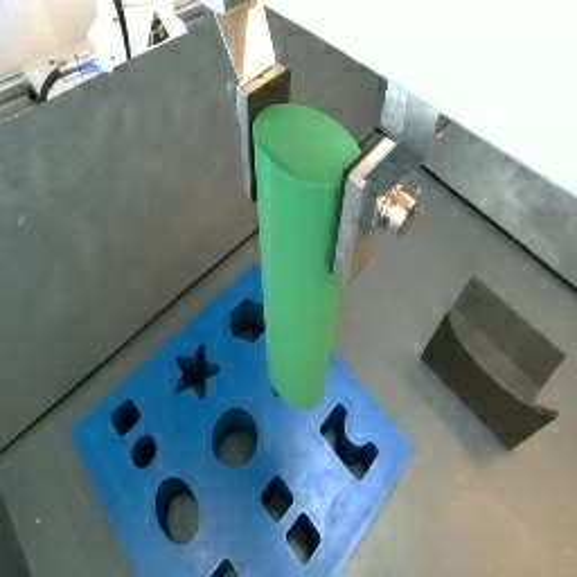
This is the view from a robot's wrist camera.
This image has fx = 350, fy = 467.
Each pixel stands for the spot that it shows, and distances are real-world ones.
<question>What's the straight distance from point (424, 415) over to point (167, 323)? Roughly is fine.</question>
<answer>about 0.32 m</answer>
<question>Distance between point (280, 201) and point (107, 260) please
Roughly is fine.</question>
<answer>about 0.33 m</answer>
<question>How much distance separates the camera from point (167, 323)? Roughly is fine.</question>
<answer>about 0.44 m</answer>
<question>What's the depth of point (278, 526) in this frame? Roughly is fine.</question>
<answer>about 0.30 m</answer>
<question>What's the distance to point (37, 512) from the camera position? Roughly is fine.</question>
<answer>about 0.34 m</answer>
